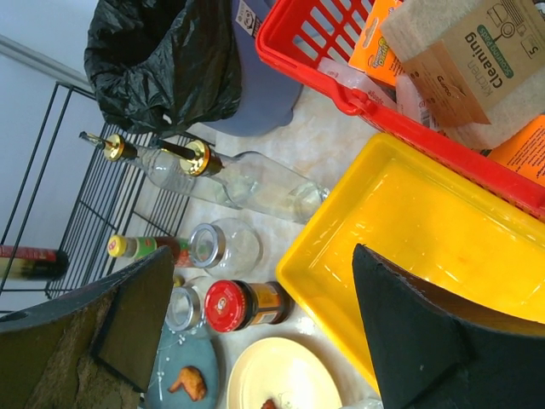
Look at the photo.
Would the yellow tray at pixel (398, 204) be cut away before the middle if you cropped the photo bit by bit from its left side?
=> No
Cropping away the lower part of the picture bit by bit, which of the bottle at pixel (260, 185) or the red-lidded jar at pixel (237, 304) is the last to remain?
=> The bottle
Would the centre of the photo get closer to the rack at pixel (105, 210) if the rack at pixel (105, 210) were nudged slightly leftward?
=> No
